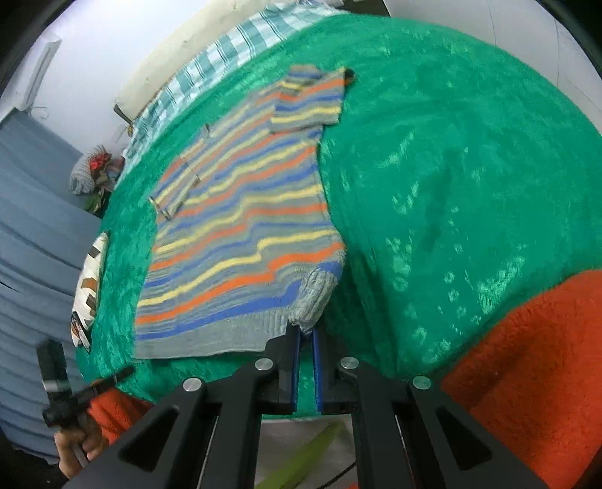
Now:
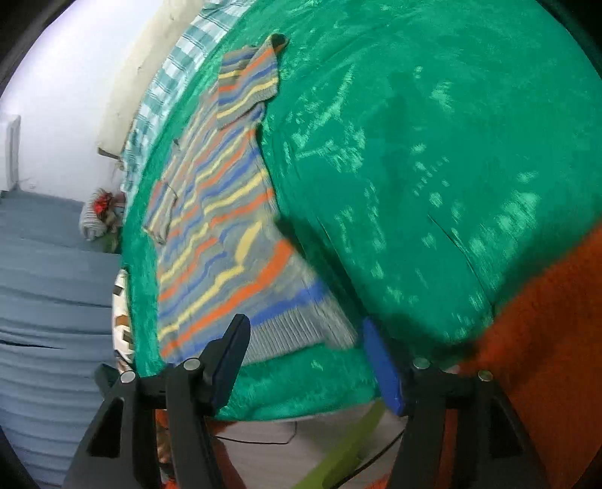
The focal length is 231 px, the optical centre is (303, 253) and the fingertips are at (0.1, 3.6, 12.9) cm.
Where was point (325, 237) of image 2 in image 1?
[370, 256]
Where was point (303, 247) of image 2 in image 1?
[348, 260]
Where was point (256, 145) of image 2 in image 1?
[315, 161]
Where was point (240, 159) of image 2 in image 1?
[295, 168]
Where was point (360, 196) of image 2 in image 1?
[405, 233]
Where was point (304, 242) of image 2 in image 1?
[351, 255]
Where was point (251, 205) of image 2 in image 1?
[302, 210]
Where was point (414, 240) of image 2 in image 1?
[438, 272]
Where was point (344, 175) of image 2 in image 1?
[395, 213]
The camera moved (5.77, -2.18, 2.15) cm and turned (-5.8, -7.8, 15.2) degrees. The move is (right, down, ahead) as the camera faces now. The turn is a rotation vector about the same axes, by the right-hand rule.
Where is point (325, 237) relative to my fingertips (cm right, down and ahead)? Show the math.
Match in image 1: (370, 256)
Lens distortion: small
Without the rotation = (370, 256) rotated by (5.8, 7.8, -15.2) degrees = (401, 209)
Shift in x = 401 − 325 = 76 px
Pixels from centre = 401 − 303 = 98 px
Depth = (focal length × move right − pixels from centre × move ahead) / shift = (231 × 5.77 − 98 × 2.15) / 76 = (1332.87 − 210.7) / 76 = 1122.17 / 76 = 14.8 cm
Right of the camera = (x − centre x) × depth / focal length = (325 − 303) × 14.8 / 231 = 1.4 cm
Down from the camera = (y − centre y) × depth / focal length = (237 − 253) × 14.8 / 231 = -1.0 cm
Offset = (right, down, depth) − fingertips = (1.4, -1.0, 14.8) − (0.1, 3.6, 12.9) = (1.3, -4.6, 1.9) cm
Between the fingers? no
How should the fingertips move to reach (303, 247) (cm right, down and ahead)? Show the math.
Match in image 1: (348, 260)
Lens distortion: small
Without the rotation = (348, 260) rotated by (5.8, 7.8, -15.2) degrees = (379, 220)
Shift in x = 379 − 303 = 76 px
Pixels from centre = 379 − 303 = 76 px
Depth = (focal length × move right − pixels from centre × move ahead) / shift = (231 × 5.77 − 76 × 2.15) / 76 = (1332.87 − 163.4) / 76 = 1169.47 / 76 = 15.4 cm
Right of the camera = (x − centre x) × depth / focal length = (303 − 303) × 15.4 / 231 = 0.0 cm
Down from the camera = (y − centre y) × depth / focal length = (247 − 253) × 15.4 / 231 = -0.4 cm
Offset = (right, down, depth) − fingertips = (0.0, -0.4, 15.4) − (0.1, 3.6, 12.9) = (-0.1, -4.0, 2.5) cm
Between the fingers? no
